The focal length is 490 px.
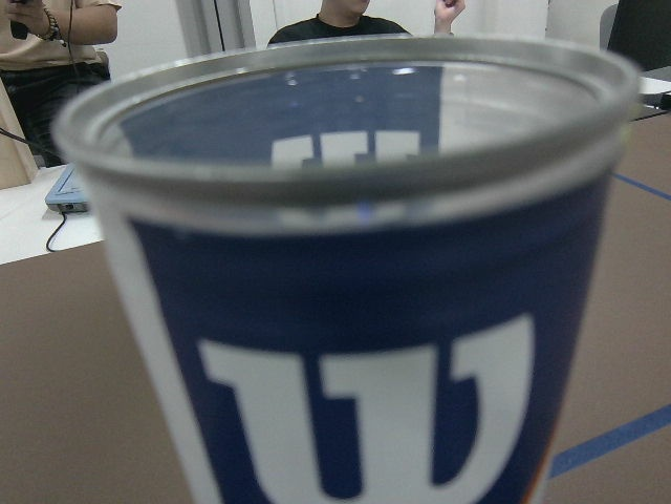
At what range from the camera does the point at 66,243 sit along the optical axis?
0.763 meters

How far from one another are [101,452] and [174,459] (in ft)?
0.154

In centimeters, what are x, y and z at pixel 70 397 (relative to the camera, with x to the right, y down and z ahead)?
(-17.7, 9.6, 32.5)

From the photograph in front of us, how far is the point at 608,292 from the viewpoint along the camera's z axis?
37.1 cm

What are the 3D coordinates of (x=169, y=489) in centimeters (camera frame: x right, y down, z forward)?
(-8.9, 12.6, 26.0)

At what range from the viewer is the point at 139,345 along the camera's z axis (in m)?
0.355

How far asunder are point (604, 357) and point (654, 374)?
0.094 feet

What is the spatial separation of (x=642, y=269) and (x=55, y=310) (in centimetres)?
49.0

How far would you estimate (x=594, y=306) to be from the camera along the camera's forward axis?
35.9 centimetres

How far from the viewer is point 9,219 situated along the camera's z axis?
0.863 metres

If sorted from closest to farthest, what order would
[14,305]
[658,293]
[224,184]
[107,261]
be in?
[224,184], [658,293], [14,305], [107,261]

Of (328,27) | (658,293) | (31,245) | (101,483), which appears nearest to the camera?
(101,483)

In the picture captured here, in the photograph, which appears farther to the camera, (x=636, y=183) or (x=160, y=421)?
(x=636, y=183)

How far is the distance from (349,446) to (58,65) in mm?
1521

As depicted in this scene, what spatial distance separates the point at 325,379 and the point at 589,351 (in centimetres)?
24.7

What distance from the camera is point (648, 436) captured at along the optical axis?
26.2 centimetres

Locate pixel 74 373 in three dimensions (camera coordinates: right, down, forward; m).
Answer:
(-0.185, 0.085, 0.345)

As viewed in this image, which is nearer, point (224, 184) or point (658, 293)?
point (224, 184)

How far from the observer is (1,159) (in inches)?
38.73

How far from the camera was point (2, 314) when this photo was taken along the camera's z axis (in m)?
0.415

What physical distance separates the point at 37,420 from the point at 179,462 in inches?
4.30

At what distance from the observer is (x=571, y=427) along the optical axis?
0.271 m

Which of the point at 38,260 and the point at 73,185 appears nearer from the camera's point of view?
the point at 38,260
